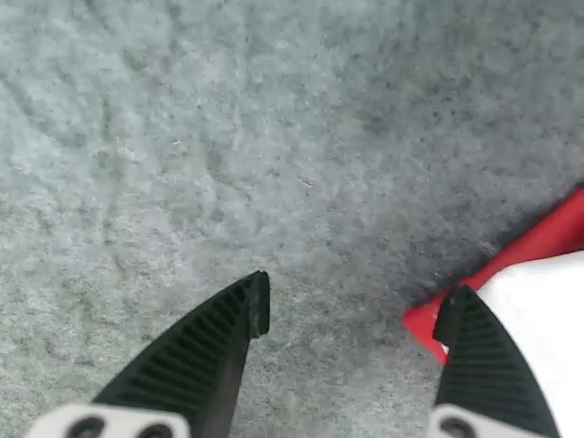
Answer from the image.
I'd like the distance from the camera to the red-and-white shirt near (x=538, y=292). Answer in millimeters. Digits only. 147
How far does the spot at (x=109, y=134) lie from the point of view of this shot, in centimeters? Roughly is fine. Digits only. 17
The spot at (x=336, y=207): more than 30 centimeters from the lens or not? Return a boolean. False
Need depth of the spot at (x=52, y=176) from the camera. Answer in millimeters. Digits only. 176
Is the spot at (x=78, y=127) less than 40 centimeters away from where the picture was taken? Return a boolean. True
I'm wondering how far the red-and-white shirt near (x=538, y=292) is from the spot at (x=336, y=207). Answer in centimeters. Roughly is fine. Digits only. 8
